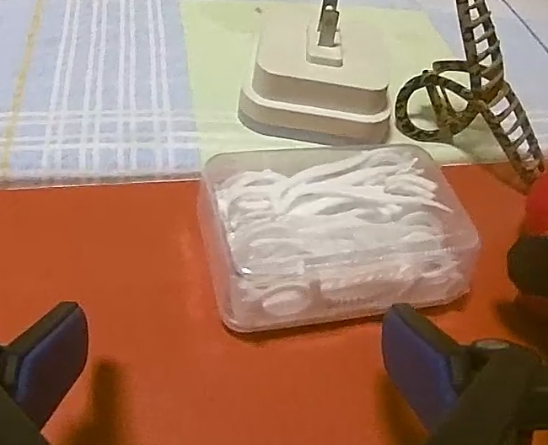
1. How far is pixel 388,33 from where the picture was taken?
Roughly 13.3 in from the viewpoint.
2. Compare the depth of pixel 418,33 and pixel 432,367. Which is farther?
It's pixel 418,33.
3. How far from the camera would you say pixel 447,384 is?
That's 4.4 in.
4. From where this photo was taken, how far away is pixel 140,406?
Estimated at 6.9 in.
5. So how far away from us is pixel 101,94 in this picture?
About 10.4 in from the camera.
